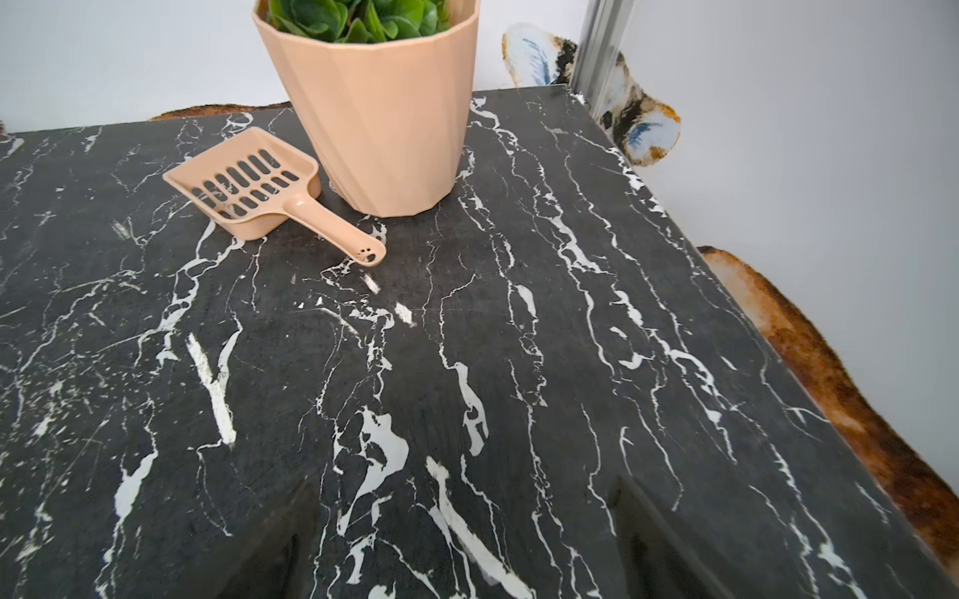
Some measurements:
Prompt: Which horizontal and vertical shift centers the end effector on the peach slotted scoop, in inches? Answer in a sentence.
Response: The offset is 7.3 in left and 1.8 in up.

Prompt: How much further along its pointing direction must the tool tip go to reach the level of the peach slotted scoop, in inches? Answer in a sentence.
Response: I'd say 9.3 in.

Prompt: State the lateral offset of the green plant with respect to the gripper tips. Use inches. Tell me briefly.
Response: Roughly 2.6 in left.

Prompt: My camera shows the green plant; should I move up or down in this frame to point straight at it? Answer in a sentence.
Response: Move up in the image.

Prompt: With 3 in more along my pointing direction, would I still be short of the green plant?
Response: Yes

